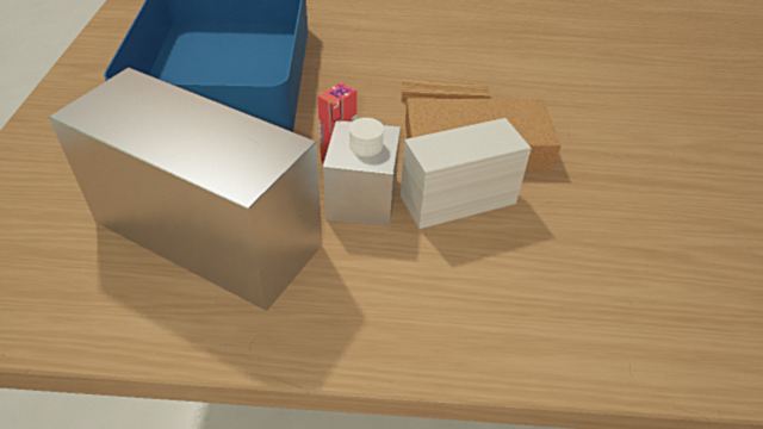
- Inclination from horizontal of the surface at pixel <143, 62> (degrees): 90
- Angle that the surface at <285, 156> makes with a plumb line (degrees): 90
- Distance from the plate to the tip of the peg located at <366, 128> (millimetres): 19
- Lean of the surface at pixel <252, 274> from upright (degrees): 0
